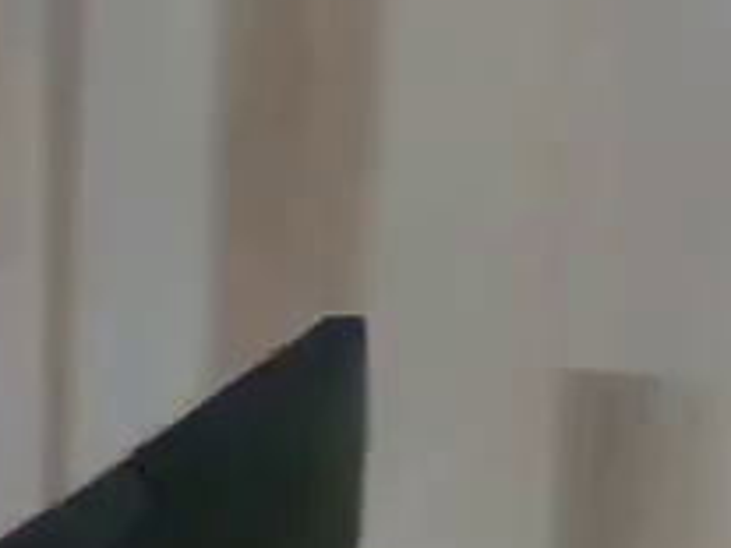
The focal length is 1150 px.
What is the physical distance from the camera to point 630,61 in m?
0.261

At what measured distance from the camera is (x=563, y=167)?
270 mm

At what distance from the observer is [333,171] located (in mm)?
282

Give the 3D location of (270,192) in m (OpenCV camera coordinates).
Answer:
(-0.023, -0.021, 0.286)

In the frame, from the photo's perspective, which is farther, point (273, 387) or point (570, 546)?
point (570, 546)

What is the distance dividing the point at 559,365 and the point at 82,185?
0.128 meters

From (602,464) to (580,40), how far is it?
10.5 centimetres

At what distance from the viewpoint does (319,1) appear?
27.2 centimetres

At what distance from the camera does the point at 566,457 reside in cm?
28.8

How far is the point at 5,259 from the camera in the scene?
0.305 metres

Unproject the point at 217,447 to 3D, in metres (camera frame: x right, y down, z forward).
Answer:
(-0.010, 0.011, 0.079)

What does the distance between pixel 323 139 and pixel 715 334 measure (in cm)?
10.6

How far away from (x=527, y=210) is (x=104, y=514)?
21.3 cm

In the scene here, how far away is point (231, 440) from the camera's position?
0.261 feet

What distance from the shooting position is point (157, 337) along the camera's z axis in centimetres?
30.2

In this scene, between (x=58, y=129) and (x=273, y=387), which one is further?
(x=58, y=129)

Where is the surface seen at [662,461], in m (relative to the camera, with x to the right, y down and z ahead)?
(0.074, 0.046, 0.283)

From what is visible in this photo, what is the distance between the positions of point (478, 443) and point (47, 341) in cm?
11.5

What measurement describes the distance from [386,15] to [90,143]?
0.082 metres

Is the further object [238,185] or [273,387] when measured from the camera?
[238,185]

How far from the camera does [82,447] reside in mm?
314
